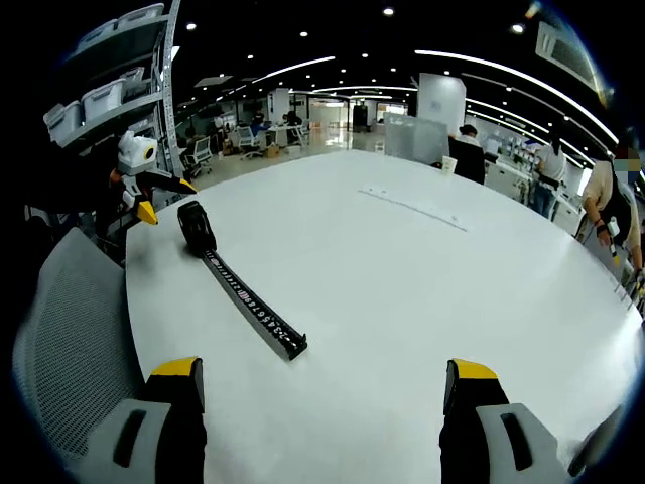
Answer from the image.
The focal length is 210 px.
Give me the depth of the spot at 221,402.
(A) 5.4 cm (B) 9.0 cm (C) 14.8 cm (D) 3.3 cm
(C) 14.8 cm

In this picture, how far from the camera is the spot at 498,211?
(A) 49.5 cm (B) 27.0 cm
(A) 49.5 cm

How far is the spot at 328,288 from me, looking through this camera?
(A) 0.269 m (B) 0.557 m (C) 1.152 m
(A) 0.269 m

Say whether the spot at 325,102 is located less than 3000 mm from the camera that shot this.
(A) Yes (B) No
(B) No

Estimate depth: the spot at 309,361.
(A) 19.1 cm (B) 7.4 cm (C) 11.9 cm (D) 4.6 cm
(A) 19.1 cm

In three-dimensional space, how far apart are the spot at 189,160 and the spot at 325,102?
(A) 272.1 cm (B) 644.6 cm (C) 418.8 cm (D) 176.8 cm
(C) 418.8 cm

